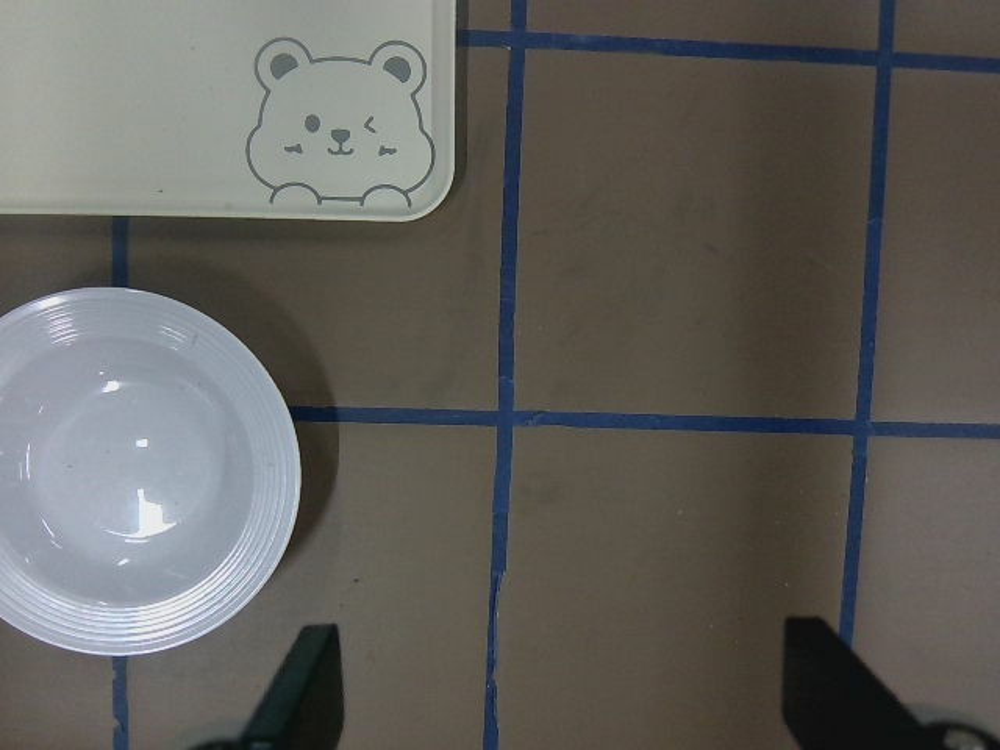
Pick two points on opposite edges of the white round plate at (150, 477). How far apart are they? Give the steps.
Real span ≈ 22.1 cm
Edges: (150, 294), (150, 650)
Span in pixels = 650 − 294 = 356 px
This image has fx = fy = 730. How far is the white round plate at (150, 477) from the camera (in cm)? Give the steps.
Distance from the camera = focal length × real span / span in pixels = 730 × 22.1 / 356 = 45.3 cm
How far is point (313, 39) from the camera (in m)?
0.447
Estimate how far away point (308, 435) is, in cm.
47.1
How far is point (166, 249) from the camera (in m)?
0.457
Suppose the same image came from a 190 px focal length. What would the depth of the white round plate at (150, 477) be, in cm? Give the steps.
Distance from the camera = focal length × real span / span in pixels = 190 × 22.1 / 356 = 11.8 cm
